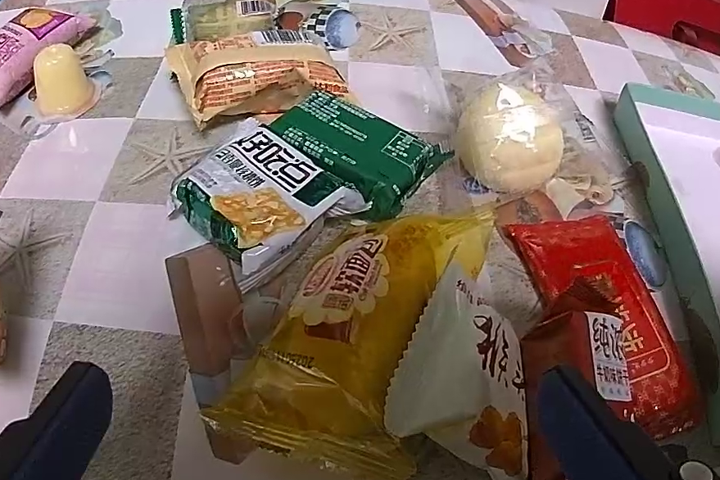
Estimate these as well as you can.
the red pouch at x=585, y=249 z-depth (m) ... 0.212
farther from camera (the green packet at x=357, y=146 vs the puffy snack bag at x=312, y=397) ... green packet
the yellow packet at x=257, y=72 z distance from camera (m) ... 0.245
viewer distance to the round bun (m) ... 0.227
